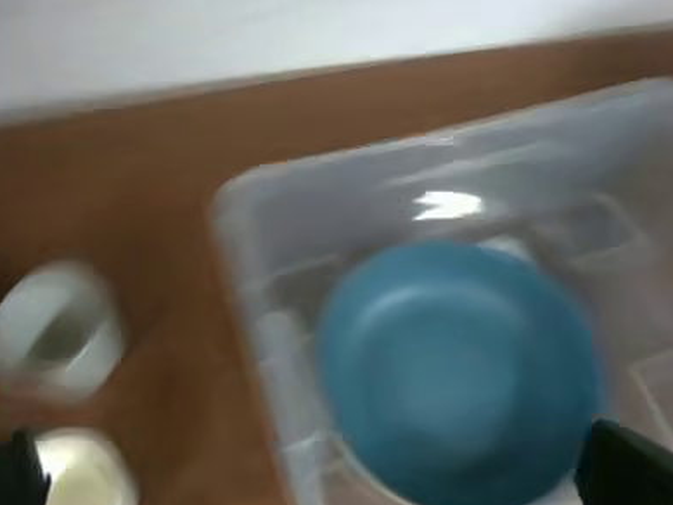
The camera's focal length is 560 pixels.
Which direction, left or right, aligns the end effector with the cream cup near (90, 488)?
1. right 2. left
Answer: 2
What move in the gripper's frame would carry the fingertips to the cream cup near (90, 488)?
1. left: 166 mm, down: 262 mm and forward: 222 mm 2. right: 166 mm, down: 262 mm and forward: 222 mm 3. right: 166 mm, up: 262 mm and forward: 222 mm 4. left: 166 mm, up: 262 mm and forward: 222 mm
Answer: 1
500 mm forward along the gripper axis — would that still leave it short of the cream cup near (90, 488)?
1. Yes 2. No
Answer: 2
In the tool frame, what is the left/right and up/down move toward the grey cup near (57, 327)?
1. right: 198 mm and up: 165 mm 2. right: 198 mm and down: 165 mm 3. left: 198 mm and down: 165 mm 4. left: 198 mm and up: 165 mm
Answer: 3
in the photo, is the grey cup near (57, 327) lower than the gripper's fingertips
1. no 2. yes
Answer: 1
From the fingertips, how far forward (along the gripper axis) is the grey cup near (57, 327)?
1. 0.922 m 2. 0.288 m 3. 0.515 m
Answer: 2
